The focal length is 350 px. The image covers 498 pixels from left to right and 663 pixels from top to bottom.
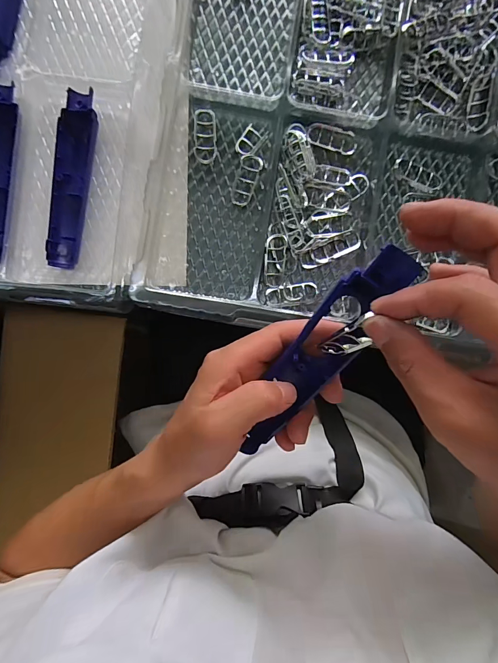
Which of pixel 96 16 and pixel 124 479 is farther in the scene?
pixel 96 16

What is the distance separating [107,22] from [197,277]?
0.271 metres

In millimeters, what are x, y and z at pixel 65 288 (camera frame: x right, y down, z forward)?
(-178, -42, 342)

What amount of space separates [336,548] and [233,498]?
97 mm

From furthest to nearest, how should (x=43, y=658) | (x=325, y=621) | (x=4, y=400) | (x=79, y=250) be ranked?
(x=4, y=400) > (x=79, y=250) > (x=325, y=621) > (x=43, y=658)

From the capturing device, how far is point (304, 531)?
0.270 metres

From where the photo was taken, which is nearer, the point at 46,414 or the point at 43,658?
the point at 43,658

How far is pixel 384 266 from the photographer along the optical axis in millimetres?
196

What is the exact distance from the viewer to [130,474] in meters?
0.267

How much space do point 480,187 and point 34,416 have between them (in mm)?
607

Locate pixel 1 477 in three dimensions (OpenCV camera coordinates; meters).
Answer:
(-0.329, 0.195, 0.467)

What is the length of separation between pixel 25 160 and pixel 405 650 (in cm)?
50.1

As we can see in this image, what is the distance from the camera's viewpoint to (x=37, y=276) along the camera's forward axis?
35.5 centimetres

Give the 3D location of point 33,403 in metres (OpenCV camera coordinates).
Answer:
(-0.292, 0.098, 0.476)

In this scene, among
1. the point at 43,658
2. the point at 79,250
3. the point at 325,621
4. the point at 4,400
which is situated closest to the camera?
the point at 43,658

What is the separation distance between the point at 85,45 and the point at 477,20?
0.397 m

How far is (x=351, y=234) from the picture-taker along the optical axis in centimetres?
35.9

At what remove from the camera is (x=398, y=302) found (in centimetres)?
17.9

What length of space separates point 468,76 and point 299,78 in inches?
6.88

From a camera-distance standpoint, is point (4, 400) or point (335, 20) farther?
point (4, 400)

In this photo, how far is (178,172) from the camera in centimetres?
35.7

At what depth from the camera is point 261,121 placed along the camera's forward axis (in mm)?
362

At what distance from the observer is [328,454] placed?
1.120 ft
